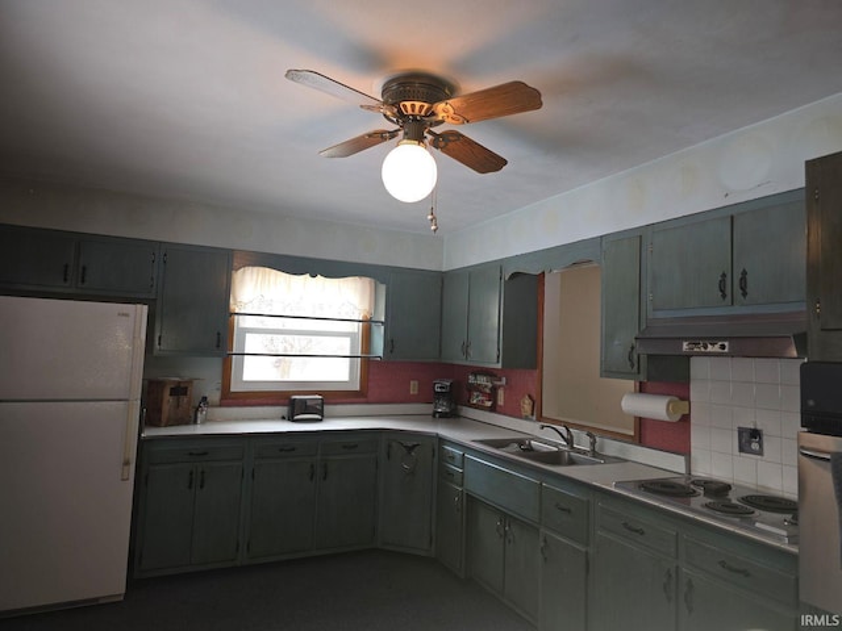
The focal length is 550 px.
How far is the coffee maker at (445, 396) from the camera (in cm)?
463.3
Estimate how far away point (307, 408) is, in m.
4.160
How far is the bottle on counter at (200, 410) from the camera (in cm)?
389.6
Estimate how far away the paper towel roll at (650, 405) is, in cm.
278.7
